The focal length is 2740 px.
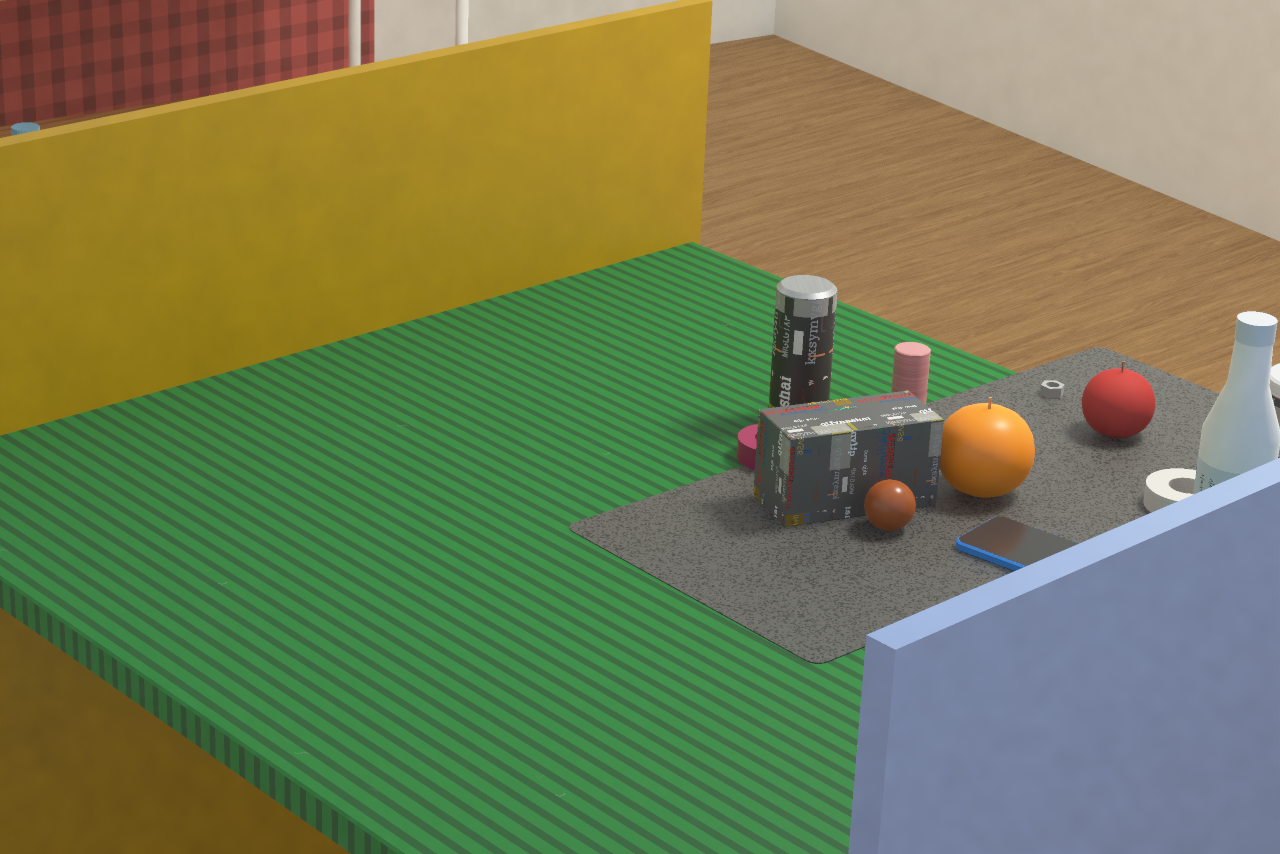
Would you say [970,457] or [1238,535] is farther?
[970,457]

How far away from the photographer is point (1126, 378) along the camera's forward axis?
2.41 meters

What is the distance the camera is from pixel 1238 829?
167.2 cm

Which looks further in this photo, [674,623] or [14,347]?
[14,347]

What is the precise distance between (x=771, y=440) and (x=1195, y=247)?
9.857 ft

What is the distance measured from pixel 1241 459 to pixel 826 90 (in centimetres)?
389.7

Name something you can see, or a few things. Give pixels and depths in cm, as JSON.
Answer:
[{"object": "ball", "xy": [889, 505], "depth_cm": 221.7}, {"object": "cylinder", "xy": [911, 369], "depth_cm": 243.0}]

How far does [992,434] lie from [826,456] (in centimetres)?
14.6

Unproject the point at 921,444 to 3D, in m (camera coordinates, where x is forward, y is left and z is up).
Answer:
(2.260, -0.232, -0.014)

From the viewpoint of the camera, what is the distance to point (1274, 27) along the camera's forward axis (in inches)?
198.39

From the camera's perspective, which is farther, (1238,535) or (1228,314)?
(1228,314)

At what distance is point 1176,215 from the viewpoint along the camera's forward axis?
524.7 centimetres

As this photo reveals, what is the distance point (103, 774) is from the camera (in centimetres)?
255.1

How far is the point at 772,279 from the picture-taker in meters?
2.77

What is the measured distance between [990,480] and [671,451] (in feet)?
0.93

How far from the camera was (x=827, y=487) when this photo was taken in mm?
2241

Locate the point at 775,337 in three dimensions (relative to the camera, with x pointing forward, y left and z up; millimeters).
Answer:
(2393, -118, 78)

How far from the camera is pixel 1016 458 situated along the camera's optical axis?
2270 mm
